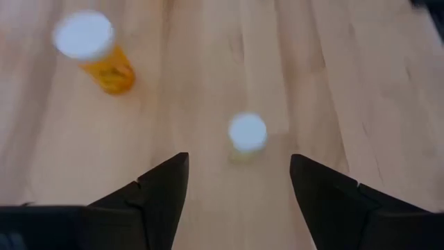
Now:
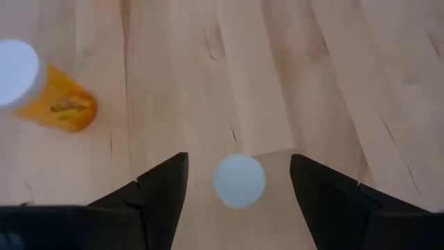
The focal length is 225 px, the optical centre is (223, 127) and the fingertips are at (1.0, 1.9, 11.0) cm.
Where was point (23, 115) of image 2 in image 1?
[85, 70]
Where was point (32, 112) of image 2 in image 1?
[91, 70]
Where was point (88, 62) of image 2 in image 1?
[133, 44]
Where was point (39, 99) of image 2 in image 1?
[98, 61]
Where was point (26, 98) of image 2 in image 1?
[91, 57]
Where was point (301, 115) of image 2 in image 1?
[297, 109]
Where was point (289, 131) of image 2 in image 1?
[286, 120]
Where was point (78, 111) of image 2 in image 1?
[122, 78]
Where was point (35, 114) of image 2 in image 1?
[92, 72]
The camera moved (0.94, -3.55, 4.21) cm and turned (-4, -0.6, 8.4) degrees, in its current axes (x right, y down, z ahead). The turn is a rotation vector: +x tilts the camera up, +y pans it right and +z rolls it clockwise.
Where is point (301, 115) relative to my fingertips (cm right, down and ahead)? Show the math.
In image 1: (297, 109)
Lens distortion: small
Without the rotation = (297, 109) rotated by (4, 0.6, -8.4) degrees = (296, 82)
Shift in y = 82 - 115 = -33 px
Pixels from centre = 82 - 127 = -45 px
Depth = (focal length · move down - pixels from centre · move ahead) / shift = (225 · (-3.55) - (-45) · 4.21) / (-33) = (-798.75 - (-189.45)) / (-33) = -609.3 / (-33) = 18.5 cm
Right of the camera = (x - centre x) · depth / focal length = (301 - 223) · 18.5 / 225 = 6.4 cm
Down from the camera = (y - centre y) · depth / focal length = (115 - 127) · 18.5 / 225 = -1.0 cm
From the fingertips = (right, down, depth) - fingertips = (6.4, -1.0, 18.5) - (1.0, 1.9, 11.0) = (5.4, -2.9, 7.5) cm
Between the fingers? no
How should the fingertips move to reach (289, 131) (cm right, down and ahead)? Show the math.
In image 1: (286, 120)
Lens distortion: small
Without the rotation = (286, 120) rotated by (4, 0.6, -8.4) degrees = (286, 95)
Shift in y = 95 - 131 = -36 px
Pixels from centre = 95 - 127 = -32 px
Depth = (focal length · move down - pixels from centre · move ahead) / shift = (225 · (-3.55) - (-32) · 4.21) / (-36) = (-798.75 - (-134.72)) / (-36) = -664.03 / (-36) = 18.4 cm
Right of the camera = (x - centre x) · depth / focal length = (289 - 223) · 18.4 / 225 = 5.4 cm
Down from the camera = (y - centre y) · depth / focal length = (131 - 127) · 18.4 / 225 = 0.3 cm
From the fingertips = (right, down, depth) - fingertips = (5.4, 0.3, 18.4) - (1.0, 1.9, 11.0) = (4.4, -1.6, 7.4) cm
Between the fingers? no
